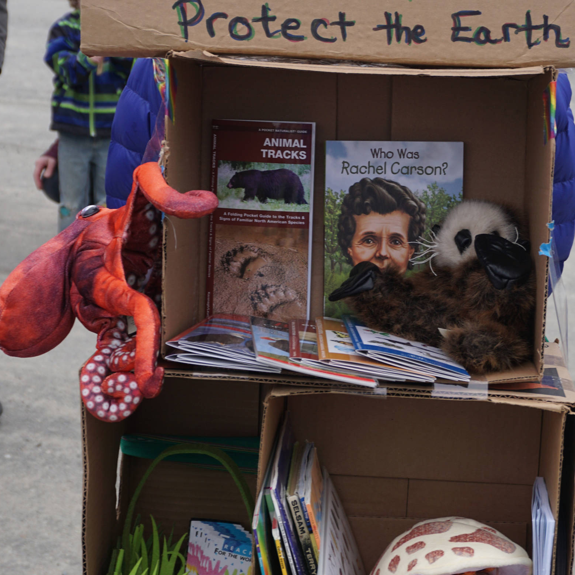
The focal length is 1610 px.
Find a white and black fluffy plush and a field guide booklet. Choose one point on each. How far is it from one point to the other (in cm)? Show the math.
White and black fluffy plush: at (458, 290), depth ~ 158.1 cm
Field guide booklet: at (262, 217), depth ~ 162.3 cm
Difference across the image ~ 20.7 cm
Depth difference = 162.3 - 158.1 = 4.2 cm
Distance = sqrt(difference across the image**2 + depth difference**2) = sqrt(20.7**2 + 4.2**2) = 21.1 cm
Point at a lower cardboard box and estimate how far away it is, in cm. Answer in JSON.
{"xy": [368, 486], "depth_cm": 169.3}
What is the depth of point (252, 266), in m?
1.630
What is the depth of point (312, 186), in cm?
162.8
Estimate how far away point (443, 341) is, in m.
1.550
